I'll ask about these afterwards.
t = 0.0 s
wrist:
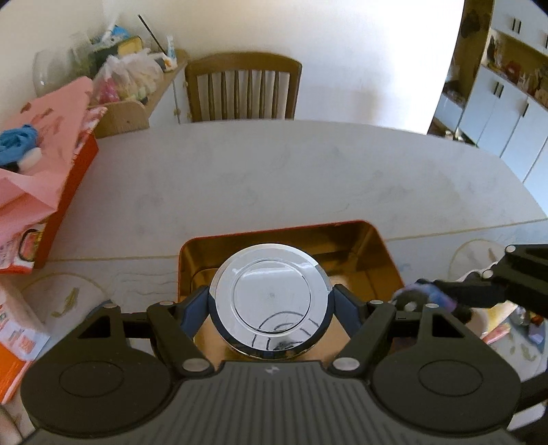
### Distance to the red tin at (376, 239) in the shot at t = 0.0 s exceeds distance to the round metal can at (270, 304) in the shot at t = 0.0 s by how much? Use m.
0.094 metres.

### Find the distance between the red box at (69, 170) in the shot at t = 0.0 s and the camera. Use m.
Somewhere near 0.196 metres.

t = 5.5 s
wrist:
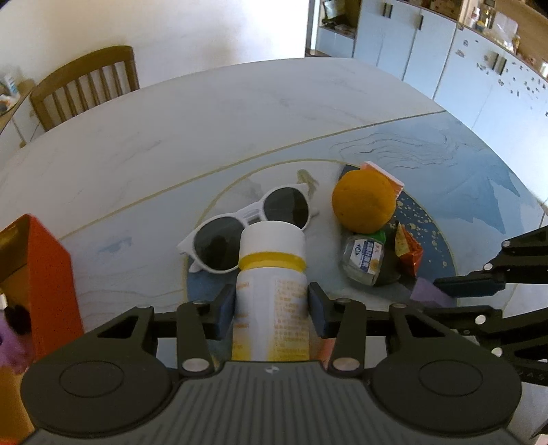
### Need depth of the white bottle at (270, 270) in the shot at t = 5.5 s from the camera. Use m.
0.139 metres or so.

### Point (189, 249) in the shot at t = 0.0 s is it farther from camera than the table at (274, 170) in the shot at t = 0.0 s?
no

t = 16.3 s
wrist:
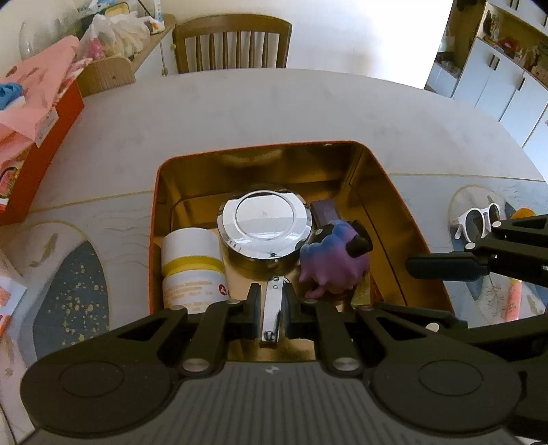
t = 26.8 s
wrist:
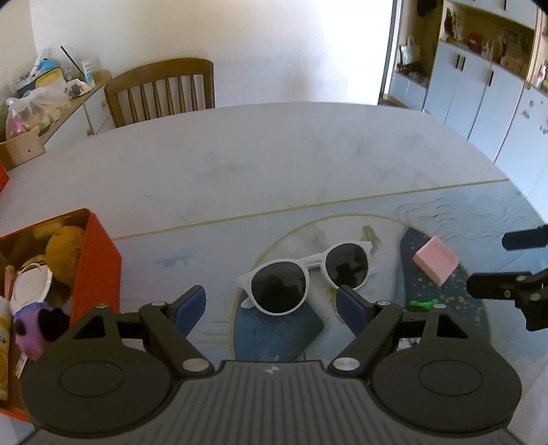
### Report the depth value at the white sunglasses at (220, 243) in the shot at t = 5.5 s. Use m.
Looks like 0.189 metres.

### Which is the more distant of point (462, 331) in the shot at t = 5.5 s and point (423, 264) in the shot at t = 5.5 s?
That's point (423, 264) in the shot at t = 5.5 s.

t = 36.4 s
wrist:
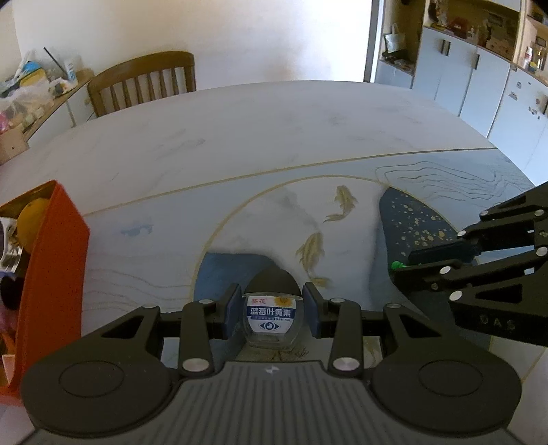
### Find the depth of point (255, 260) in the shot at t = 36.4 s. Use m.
0.189 metres or so.

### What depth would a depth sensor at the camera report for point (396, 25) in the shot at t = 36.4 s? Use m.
It's 1.916 metres away.

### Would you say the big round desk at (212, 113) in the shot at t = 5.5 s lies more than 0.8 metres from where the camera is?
no

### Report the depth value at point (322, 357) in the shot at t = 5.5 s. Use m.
It's roughly 0.156 metres from the lens.

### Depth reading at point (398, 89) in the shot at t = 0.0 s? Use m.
1.034 metres from the camera.

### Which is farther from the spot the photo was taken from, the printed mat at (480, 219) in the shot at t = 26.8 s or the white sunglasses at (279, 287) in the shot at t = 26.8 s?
Probably the printed mat.

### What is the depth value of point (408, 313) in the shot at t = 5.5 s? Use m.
Roughly 0.085 metres.

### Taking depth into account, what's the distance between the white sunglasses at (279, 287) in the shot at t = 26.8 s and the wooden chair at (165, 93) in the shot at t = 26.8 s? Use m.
My estimate is 1.010 metres.

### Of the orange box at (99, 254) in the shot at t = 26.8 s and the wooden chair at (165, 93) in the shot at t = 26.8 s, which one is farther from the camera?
Farther: the wooden chair

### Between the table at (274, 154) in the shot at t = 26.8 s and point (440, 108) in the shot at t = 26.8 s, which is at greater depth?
The more distant is point (440, 108) in the shot at t = 26.8 s.

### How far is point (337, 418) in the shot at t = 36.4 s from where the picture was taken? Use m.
That's 0.040 metres.

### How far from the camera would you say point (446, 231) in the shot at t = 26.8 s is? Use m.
0.252 metres or so.

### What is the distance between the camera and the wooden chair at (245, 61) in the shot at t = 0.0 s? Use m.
Approximately 0.832 metres.

